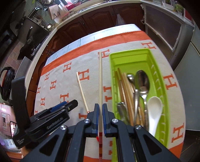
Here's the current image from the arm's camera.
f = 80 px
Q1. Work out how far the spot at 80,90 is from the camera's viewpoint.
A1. 24.0 cm

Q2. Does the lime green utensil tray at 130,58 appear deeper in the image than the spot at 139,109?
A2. yes

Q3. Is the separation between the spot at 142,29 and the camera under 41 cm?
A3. no

